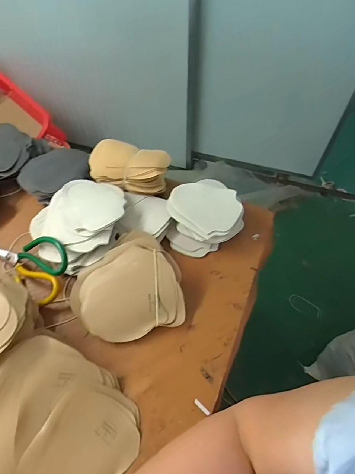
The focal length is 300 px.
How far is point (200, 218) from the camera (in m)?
0.514
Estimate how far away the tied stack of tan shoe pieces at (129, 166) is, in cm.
58.3
